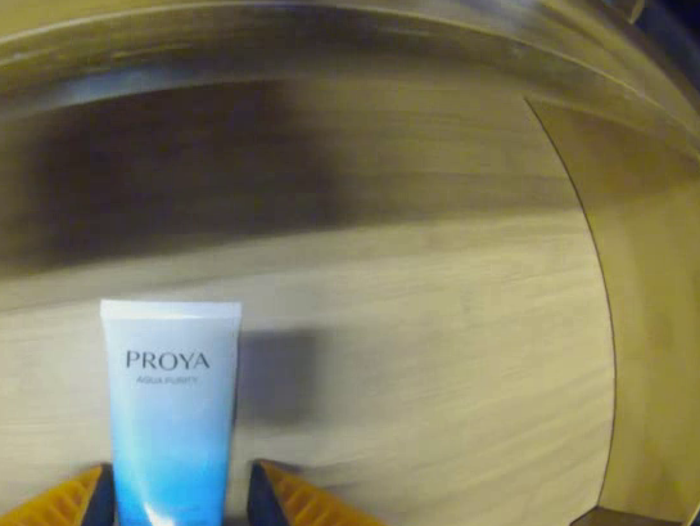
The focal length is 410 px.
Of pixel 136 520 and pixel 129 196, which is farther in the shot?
pixel 129 196

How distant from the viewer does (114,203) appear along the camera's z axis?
0.378 feet

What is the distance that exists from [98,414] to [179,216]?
0.078 m

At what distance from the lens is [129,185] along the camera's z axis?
118mm

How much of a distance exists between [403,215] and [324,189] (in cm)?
3.1

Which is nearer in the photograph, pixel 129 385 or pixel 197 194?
pixel 129 385

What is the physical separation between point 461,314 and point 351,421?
0.061 meters

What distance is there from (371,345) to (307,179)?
0.067 meters

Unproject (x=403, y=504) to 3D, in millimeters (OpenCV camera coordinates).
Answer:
(30, 100, 132)

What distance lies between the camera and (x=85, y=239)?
11.1cm

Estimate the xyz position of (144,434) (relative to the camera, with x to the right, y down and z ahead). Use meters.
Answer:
(-0.048, 0.049, 0.084)

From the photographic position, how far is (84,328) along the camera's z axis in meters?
0.106

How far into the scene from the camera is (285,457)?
12.1 cm

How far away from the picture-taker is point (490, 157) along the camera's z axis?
0.173m

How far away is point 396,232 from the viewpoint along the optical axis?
149 millimetres

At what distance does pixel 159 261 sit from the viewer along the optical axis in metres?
0.118

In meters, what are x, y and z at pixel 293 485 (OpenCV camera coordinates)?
(-0.011, 0.075, 0.107)

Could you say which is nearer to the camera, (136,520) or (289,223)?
(136,520)

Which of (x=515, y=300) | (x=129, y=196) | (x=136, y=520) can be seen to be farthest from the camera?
(x=515, y=300)

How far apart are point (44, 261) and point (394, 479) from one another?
0.150m

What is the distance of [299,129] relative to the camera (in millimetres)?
141

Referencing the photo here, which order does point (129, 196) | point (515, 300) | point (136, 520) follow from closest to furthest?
point (136, 520) → point (129, 196) → point (515, 300)

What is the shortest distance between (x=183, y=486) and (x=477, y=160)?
0.572 feet
